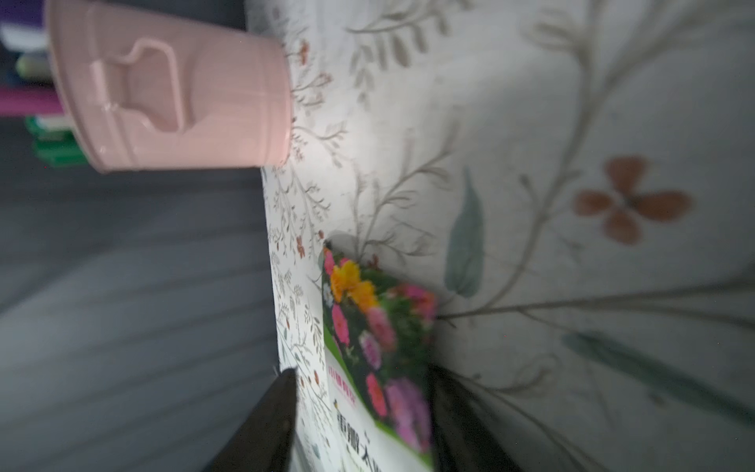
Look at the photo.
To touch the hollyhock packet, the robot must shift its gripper zero centimetres to the right, two centimetres up and one centimetre forward.
